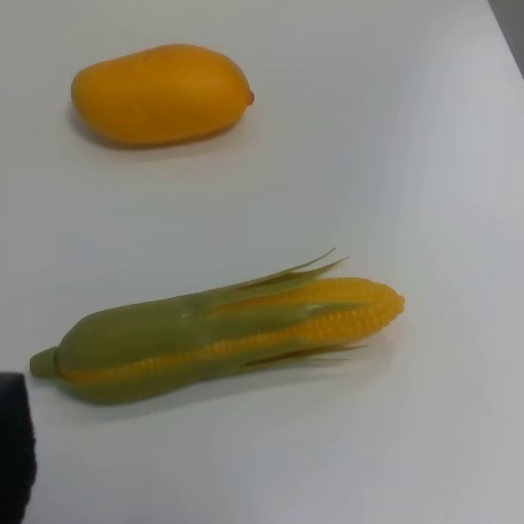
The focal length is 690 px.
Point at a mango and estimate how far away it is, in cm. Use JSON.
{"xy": [162, 93], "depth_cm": 44.6}
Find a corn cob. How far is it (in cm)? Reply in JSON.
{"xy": [219, 334], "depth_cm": 36.4}
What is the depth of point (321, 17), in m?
0.568
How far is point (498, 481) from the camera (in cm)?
35.1
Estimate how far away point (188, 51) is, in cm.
45.9
